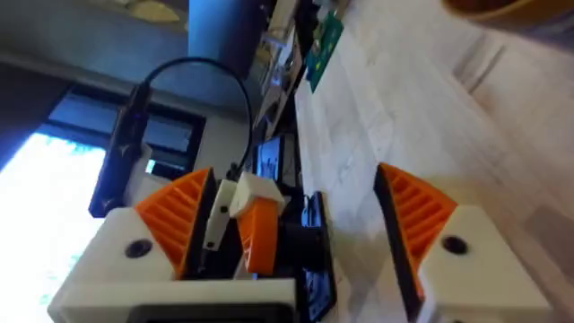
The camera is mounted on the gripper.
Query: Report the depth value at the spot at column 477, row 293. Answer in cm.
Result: 8.1
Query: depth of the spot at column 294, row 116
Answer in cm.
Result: 141.6
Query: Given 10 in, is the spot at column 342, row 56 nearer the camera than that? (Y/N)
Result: N
